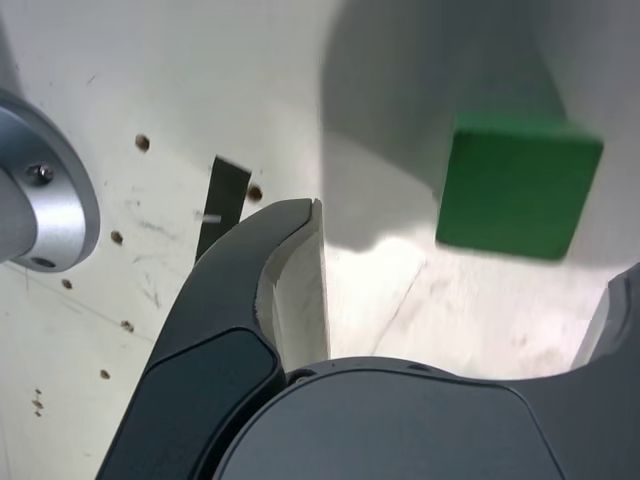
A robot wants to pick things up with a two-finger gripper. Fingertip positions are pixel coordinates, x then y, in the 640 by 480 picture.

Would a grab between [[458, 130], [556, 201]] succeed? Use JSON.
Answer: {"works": false, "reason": "too_narrow"}

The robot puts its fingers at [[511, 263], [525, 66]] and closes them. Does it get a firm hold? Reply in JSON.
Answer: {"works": true}

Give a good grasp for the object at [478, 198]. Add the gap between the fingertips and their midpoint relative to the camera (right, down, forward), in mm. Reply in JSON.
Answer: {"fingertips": [[413, 164], [593, 184]], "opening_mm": 64, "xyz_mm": [69, -25, 147]}

